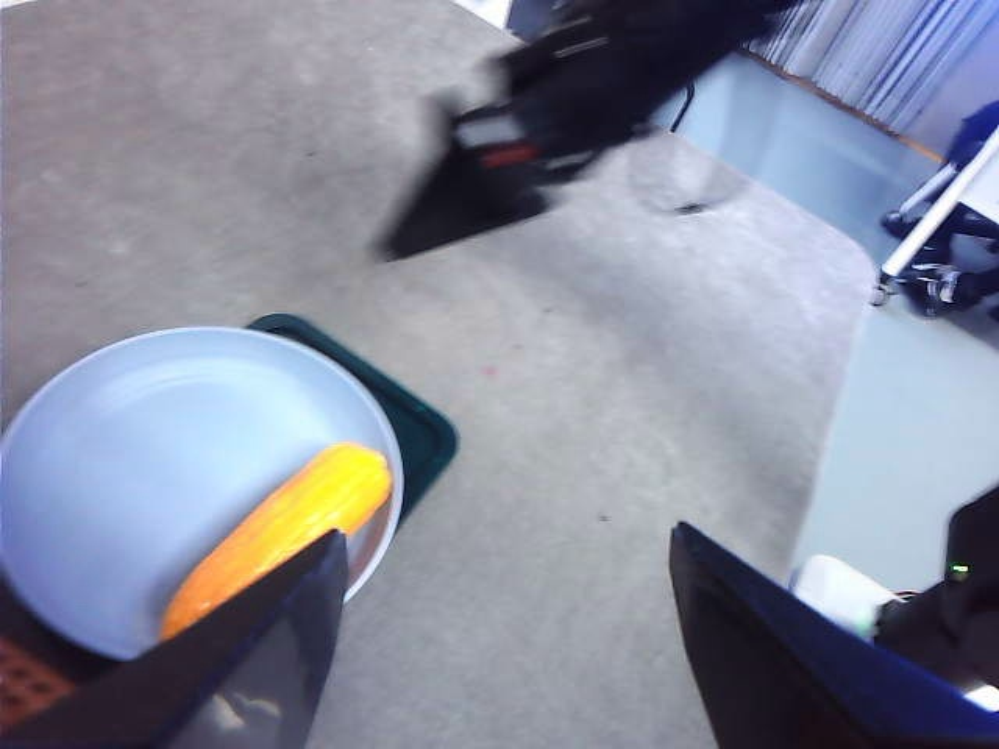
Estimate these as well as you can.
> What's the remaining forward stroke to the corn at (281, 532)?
20.6 centimetres
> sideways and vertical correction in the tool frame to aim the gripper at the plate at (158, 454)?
Left: 20.5 centimetres, then down: 11.6 centimetres
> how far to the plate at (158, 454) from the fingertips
35.4 centimetres
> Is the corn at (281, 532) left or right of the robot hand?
Left
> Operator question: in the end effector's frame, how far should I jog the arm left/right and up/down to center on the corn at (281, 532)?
Left: 11.8 centimetres, then down: 13.1 centimetres
